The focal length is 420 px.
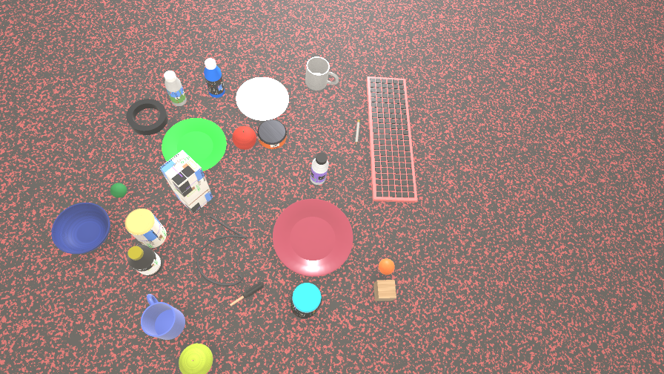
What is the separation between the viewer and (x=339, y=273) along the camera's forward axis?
3.621 feet

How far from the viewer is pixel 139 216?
98.2 centimetres

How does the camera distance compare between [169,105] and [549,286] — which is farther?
[169,105]

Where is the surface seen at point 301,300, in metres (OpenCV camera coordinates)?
(-0.071, 0.261, 0.956)

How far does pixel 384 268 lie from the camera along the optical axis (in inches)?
42.65

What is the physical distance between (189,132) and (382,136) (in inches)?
22.49

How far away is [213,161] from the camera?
1.178m

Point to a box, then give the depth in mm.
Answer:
(187, 181), 969 mm

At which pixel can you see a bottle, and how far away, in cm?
[144, 260], 96.4 cm

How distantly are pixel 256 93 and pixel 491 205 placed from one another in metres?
0.792

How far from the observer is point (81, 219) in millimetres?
1077

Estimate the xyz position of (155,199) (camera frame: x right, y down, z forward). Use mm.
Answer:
(-477, 33, 1129)

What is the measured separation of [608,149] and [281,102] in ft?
3.527

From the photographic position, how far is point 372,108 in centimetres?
130.6

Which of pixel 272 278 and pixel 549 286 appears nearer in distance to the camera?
pixel 272 278

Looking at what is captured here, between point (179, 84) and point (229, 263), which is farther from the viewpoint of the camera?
point (179, 84)

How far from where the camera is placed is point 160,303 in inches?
36.51

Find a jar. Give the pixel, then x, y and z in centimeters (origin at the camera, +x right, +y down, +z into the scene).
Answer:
(305, 300), at (-6.0, 26.1, 95.7)

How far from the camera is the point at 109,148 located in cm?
117.3

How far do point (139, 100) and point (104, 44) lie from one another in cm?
26.7
